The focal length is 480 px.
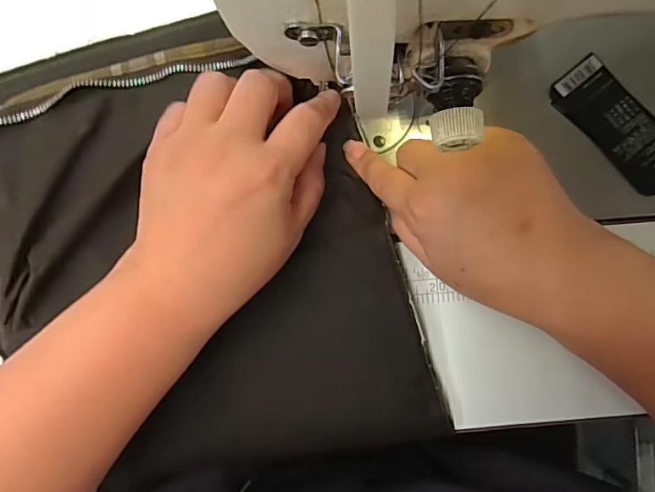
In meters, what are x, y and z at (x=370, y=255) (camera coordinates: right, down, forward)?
(0.027, 0.006, 0.290)

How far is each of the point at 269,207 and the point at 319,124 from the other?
0.05 m

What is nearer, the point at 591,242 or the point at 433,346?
the point at 591,242

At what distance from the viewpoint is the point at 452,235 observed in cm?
23.0

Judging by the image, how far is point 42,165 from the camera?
0.31m

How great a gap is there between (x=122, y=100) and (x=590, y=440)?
0.98 metres

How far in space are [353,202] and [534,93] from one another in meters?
0.14

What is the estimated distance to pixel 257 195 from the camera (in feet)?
0.81

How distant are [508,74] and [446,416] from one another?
0.22 metres

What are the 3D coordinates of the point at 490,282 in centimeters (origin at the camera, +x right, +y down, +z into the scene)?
(8.1, 1.8, 22.9)

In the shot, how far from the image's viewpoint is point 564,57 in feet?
0.96

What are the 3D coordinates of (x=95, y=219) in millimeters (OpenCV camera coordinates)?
(-140, -16, 307)

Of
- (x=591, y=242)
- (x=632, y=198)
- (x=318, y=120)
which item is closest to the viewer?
(x=591, y=242)

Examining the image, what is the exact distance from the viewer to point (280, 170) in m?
0.25

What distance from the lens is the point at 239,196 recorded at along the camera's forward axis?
24.5 cm

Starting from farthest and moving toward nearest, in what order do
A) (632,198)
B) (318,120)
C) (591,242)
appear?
1. (632,198)
2. (318,120)
3. (591,242)

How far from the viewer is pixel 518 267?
8.60 inches

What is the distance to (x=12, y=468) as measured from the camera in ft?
0.73

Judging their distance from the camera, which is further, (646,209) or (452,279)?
(646,209)

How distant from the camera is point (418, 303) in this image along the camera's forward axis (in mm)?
294

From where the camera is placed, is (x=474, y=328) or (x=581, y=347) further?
(x=474, y=328)

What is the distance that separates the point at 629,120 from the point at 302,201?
21.2 cm

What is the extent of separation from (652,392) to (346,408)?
0.17 metres
